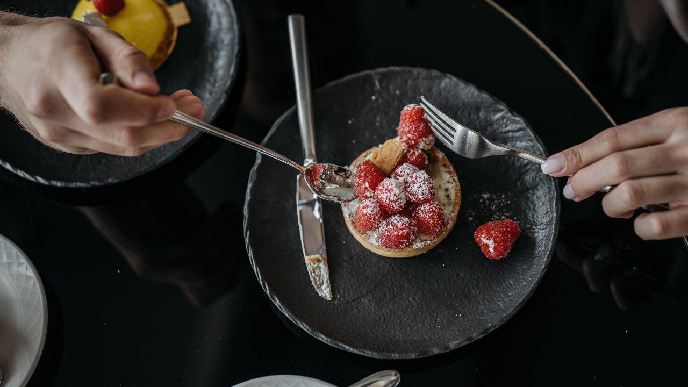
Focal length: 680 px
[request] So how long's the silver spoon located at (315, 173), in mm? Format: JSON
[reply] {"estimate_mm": 188}
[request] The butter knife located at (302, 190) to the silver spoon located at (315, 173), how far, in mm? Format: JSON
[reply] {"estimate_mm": 16}
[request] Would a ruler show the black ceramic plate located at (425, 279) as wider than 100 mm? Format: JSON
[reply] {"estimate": true}
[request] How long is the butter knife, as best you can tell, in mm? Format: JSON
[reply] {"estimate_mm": 193}
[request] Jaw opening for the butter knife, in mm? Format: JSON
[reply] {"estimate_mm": 16}
